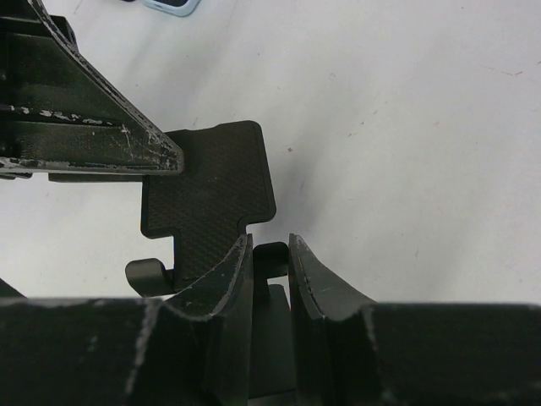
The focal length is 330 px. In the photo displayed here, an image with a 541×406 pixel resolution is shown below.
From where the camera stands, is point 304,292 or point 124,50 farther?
point 124,50

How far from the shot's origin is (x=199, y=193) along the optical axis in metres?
0.177

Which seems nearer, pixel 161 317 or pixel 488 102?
pixel 161 317

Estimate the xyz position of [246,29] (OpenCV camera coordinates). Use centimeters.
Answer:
(-3.1, -19.3, 35.9)

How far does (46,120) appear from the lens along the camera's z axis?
0.151 m

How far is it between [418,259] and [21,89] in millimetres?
284

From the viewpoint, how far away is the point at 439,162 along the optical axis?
0.289 metres

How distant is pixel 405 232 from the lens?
0.282 metres

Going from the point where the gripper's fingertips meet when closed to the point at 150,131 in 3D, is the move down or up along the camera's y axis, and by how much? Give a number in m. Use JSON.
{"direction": "up", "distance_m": 0.054}

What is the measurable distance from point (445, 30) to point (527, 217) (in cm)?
19.0

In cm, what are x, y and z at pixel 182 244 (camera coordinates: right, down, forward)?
(-4.6, 2.0, 16.6)

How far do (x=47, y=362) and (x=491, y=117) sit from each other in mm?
348

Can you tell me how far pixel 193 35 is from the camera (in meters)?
0.370

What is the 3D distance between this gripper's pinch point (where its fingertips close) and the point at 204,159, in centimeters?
6.9

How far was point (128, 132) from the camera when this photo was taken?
0.163 m

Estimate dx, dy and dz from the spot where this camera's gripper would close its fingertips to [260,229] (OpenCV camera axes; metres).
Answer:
(-0.011, 0.005, 0.156)

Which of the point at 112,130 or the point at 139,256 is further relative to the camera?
the point at 139,256

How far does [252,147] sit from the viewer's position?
0.623 feet

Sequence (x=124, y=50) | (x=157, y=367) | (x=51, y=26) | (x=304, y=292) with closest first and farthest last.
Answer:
(x=157, y=367), (x=304, y=292), (x=51, y=26), (x=124, y=50)

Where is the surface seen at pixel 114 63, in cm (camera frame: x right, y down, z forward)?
(-18.6, -16.5, 38.1)

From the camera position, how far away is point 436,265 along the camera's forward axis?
271 mm

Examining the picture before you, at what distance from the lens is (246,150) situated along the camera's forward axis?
0.620 feet

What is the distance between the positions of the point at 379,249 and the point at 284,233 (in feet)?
0.276

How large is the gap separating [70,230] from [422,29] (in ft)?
1.346

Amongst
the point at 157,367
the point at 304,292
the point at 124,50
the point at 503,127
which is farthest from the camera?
the point at 124,50

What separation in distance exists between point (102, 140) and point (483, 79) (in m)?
0.319

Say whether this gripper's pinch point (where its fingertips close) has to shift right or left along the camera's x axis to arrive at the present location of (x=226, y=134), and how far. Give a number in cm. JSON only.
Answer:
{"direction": "left", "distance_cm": 2.7}
